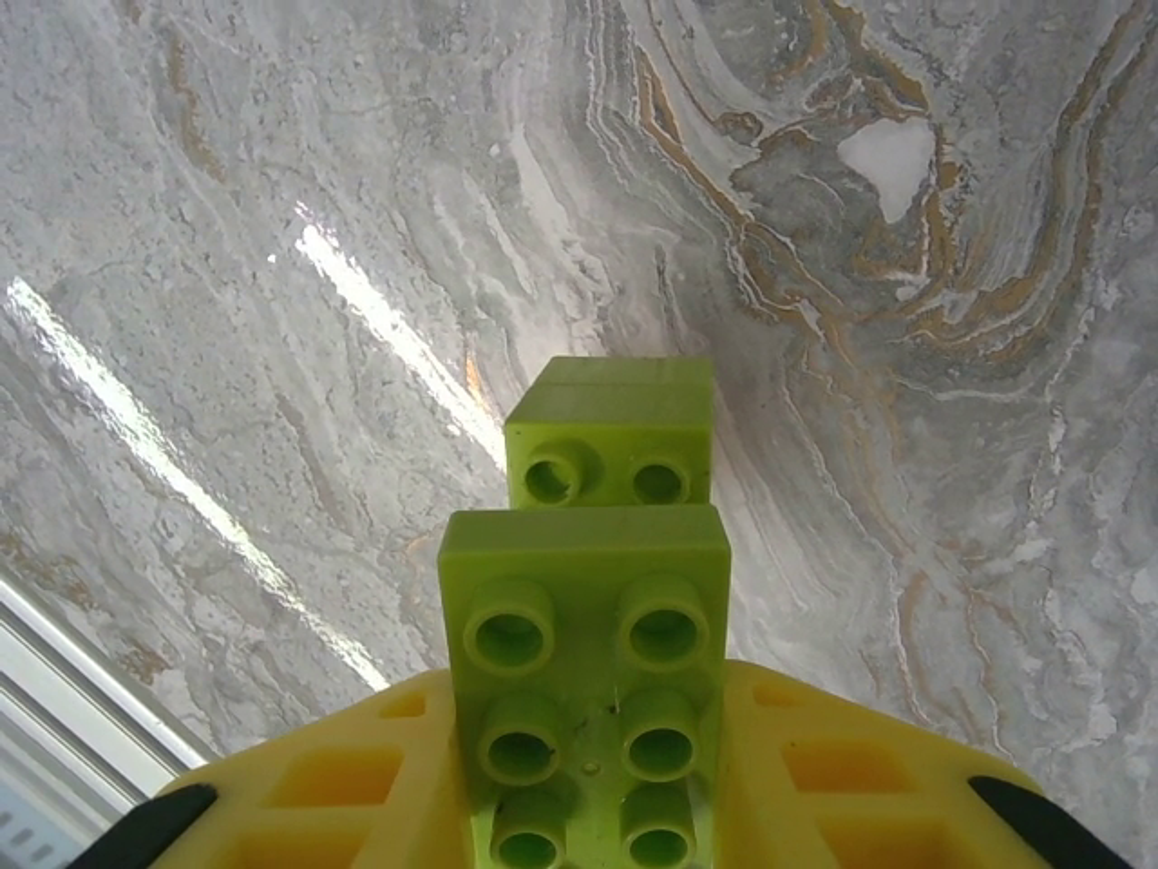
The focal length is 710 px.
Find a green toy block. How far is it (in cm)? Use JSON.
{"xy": [588, 614], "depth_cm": 7.5}
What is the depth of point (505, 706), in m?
0.078
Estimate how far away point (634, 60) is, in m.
0.155
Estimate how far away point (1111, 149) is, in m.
0.146
